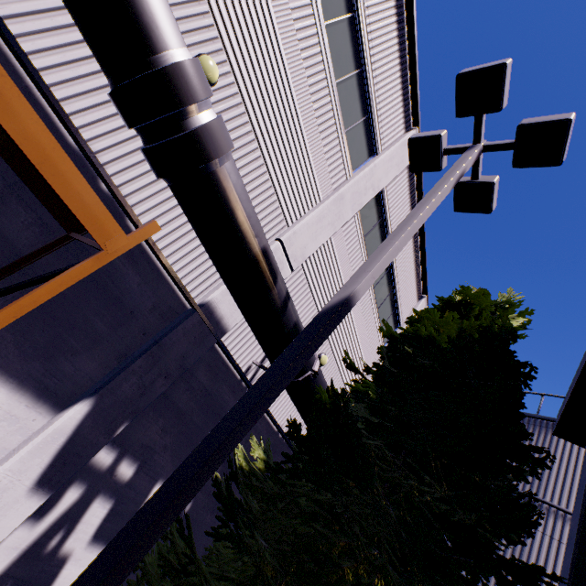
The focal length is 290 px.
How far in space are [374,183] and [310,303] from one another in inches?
170

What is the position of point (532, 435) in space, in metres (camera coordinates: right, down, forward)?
(2.67, 1.59, 3.27)

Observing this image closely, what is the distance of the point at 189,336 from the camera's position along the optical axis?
577 cm

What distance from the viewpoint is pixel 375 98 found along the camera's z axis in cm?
861

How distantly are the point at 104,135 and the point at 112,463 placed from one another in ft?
18.5

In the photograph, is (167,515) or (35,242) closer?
(167,515)

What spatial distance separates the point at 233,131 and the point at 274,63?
5.75ft

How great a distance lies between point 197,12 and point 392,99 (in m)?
6.65

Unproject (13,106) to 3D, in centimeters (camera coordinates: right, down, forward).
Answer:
(-216, -144, 227)

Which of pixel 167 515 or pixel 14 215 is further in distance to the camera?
pixel 14 215

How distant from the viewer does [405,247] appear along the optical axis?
12.4 metres

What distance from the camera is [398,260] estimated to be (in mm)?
12250

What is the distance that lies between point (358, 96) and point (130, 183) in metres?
6.84

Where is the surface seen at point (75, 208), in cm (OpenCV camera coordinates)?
(-199, -78, 269)

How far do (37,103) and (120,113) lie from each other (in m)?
1.16

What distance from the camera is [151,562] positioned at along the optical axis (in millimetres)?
3928

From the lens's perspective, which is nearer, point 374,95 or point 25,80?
point 25,80

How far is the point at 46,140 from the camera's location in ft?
8.02

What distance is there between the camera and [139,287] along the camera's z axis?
510 centimetres

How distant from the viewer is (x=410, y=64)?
30.8ft

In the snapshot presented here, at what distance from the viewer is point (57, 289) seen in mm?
2725

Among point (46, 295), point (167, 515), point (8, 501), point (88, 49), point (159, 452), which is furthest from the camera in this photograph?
point (159, 452)

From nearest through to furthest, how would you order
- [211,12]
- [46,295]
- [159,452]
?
1. [46,295]
2. [211,12]
3. [159,452]
